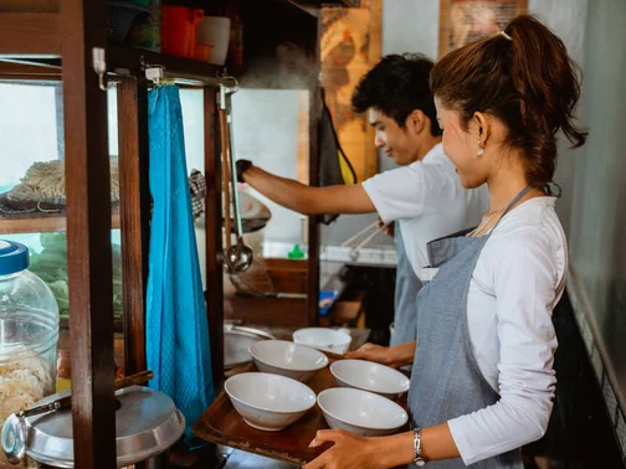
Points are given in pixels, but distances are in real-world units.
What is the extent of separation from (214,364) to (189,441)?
1.32 feet

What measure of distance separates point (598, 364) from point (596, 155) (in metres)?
0.99

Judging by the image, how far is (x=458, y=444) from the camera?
141 cm

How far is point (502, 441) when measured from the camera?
4.59 feet

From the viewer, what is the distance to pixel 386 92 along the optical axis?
8.79 feet

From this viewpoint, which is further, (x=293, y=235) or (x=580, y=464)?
(x=293, y=235)

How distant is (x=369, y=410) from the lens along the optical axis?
1.78m

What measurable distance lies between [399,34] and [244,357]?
2.88 m

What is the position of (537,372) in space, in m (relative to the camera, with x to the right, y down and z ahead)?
(0.43, 0.26, 1.36)

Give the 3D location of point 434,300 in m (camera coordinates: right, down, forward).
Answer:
(0.28, 0.15, 1.65)

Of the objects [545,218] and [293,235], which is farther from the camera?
[293,235]

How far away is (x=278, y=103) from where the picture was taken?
3182 millimetres

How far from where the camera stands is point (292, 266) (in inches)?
145

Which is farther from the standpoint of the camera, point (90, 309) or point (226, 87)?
point (226, 87)

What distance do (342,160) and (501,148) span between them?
6.41ft

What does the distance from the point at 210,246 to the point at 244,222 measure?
3.18 ft

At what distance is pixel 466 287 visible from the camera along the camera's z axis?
1540 millimetres

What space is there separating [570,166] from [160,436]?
3.11 m

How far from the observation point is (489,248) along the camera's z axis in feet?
4.84

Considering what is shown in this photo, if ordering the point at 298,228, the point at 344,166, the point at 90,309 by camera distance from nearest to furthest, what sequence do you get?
1. the point at 90,309
2. the point at 344,166
3. the point at 298,228

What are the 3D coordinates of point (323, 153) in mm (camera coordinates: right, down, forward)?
(46, -357, 3131)

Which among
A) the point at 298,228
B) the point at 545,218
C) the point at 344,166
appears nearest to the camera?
the point at 545,218

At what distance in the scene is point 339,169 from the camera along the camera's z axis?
124 inches
